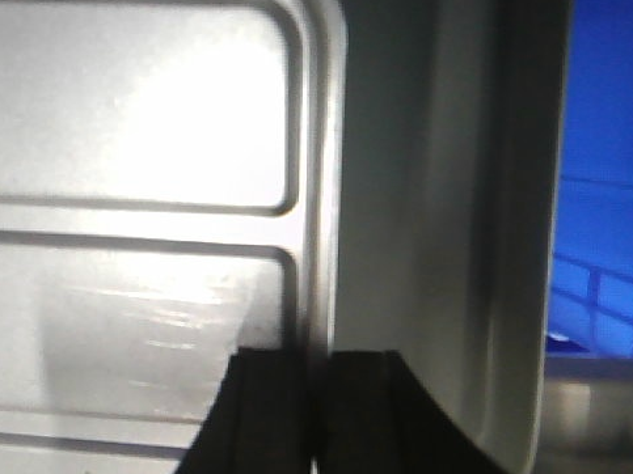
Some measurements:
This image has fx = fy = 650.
Is the silver tray at (x=98, y=126) set back farther from the camera than the spot at pixel (x=347, y=287)? Answer yes or no.
Answer:
No
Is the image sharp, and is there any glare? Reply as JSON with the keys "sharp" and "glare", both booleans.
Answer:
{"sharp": false, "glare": true}
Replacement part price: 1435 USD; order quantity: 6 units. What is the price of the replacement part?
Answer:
The replacement part costs 1435 USD.
Find the distance between the silver tray at (x=98, y=126) and the spot at pixel (x=29, y=189).
Answer:
Approx. 19 mm
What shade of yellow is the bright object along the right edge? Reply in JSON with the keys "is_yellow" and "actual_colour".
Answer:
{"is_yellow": false, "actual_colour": "blue"}
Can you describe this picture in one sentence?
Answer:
A close-up from above shows a shiny silver-grey metal surface with raised dividers beside a grey recessed area, with something bright blue at the right and dark gripper tips at the bottom.
